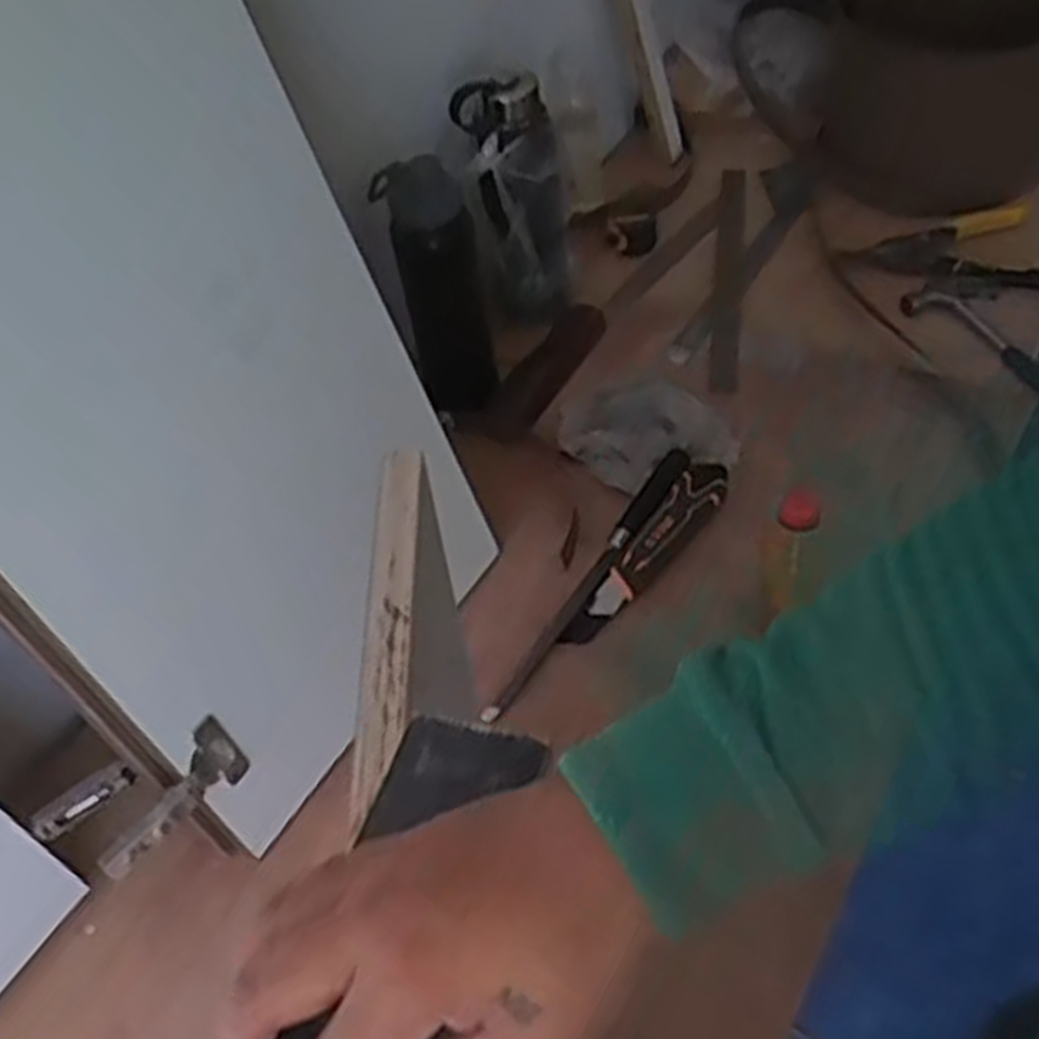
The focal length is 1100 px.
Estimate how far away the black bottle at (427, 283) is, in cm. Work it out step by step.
Opposite edges: (402, 160), (478, 411)
Real span parallel to the image plane ~ 26.0 cm
Apparent span = sqrt((478 - 402)**2 + (411 - 160)**2) = 262 px
Distance = focal length * real span / apparent span = 1100 * 26.0 / 262 = 109.2 cm
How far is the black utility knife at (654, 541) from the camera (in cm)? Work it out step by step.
Opposite edges: (721, 464), (580, 645)
Real span parallel to the image plane ~ 21.0 cm
Apparent span = sqrt((721 - 580)**2 + (645 - 464)**2) = 229 px
Distance = focal length * real span / apparent span = 1100 * 21.0 / 229 = 100.9 cm
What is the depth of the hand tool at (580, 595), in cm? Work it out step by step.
Opposite edges: (683, 450), (488, 723)
Real span parallel to the image plane ~ 30.4 cm
Apparent span = sqrt((683 - 488)**2 + (723 - 450)**2) = 335 px
Distance = focal length * real span / apparent span = 1100 * 30.4 / 335 = 99.8 cm
